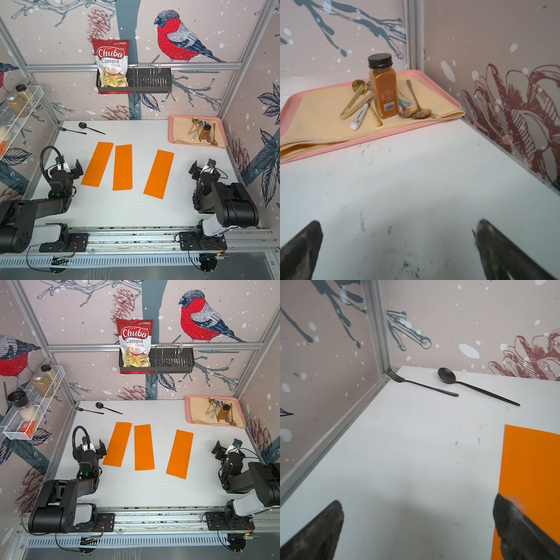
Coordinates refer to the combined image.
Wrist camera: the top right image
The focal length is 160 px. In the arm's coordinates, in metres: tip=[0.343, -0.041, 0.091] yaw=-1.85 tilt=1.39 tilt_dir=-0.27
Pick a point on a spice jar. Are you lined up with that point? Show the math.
Spice jar: pixel (383, 87)
Spot straight below the gripper: (403, 273)
Error right in the picture ≈ -0.029 m
Error up in the picture ≈ 0.235 m
Picture right, in the arm's axes = (cos(yaw), sin(yaw)) = (cos(-1.85), sin(-1.85)) = (-0.276, -0.961)
Picture up, in the arm's axes = (-sin(yaw), cos(yaw)) = (0.961, -0.276)
Move = error right · picture right + error up · picture up = -0.029 · (-0.276, -0.961) + 0.235 · (0.961, -0.276) = (0.234, -0.037) m
Target = tip + move = (0.343, -0.041) + (0.234, -0.037) = (0.577, -0.078) m
Length of the move = √(0.234² + (-0.037)²) = 0.237 m
Lined up (within 0.02 m)? 0.237 ≥ 0.02, so no
